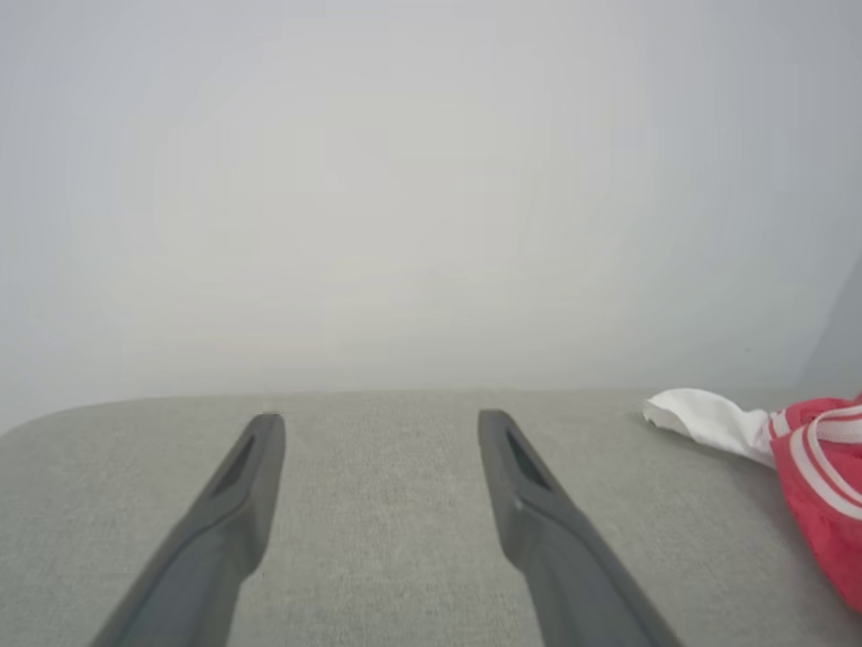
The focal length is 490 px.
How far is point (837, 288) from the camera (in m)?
0.65
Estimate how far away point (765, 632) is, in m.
0.24
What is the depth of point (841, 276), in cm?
64.3
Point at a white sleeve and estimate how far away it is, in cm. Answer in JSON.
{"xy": [689, 411], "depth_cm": 37.0}
